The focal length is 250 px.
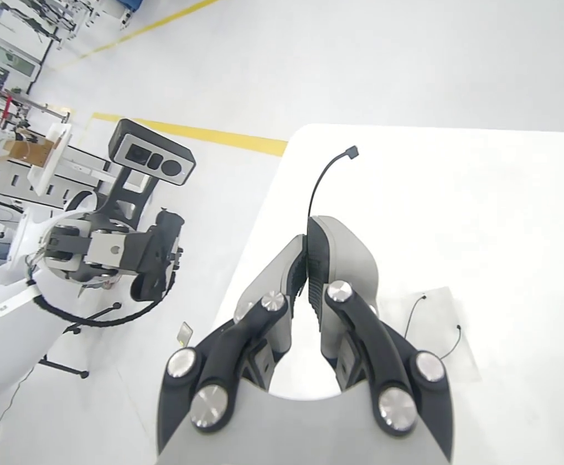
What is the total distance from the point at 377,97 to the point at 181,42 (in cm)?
277.9

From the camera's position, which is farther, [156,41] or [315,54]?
[156,41]

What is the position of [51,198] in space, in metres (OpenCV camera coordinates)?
(-2.207, -0.329, 2.645)

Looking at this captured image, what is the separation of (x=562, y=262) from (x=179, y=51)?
3645mm

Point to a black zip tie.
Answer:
[318, 183]

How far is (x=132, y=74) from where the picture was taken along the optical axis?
3.639 meters

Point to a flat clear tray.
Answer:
[433, 294]

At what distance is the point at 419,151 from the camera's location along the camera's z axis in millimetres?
348

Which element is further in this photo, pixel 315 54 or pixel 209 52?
pixel 209 52

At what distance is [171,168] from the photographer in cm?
25.4

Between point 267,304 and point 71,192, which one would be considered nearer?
point 267,304

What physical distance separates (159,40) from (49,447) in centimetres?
440.2

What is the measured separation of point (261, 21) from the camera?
2031 mm

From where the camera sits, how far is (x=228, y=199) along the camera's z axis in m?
1.701

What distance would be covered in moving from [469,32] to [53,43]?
7.968 meters

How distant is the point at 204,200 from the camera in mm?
1871

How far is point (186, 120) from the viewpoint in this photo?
7.758ft

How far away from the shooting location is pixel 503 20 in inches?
36.14

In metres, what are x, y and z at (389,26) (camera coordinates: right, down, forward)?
(0.583, -1.102, 1.257)
